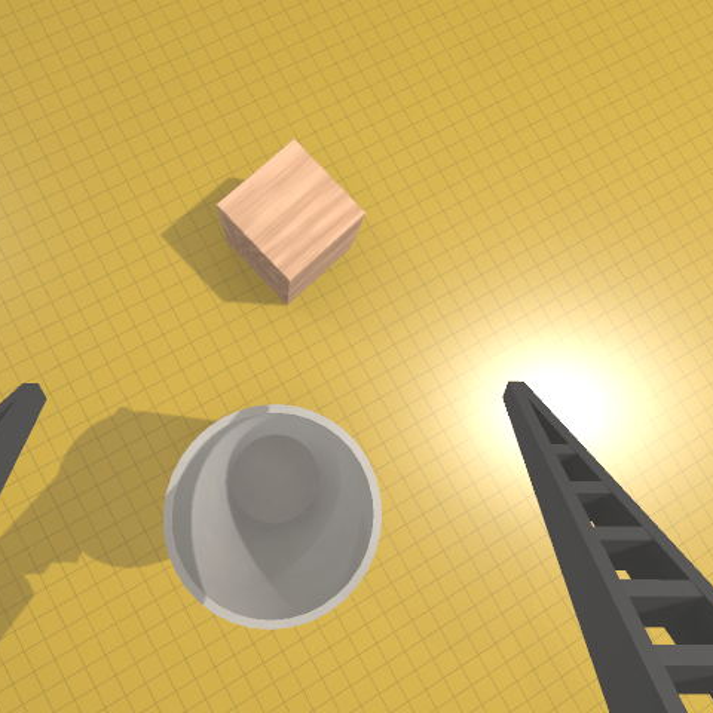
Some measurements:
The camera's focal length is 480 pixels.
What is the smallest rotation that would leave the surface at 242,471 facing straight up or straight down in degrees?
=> 1 deg.
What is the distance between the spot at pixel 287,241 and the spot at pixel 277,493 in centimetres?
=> 13 centimetres.
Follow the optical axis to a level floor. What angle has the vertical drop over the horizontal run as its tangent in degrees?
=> 78 deg.
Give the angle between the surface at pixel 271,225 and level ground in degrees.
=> 0 deg.
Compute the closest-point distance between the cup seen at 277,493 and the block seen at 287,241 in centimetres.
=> 6 centimetres.
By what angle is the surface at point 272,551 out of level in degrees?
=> 83 deg.
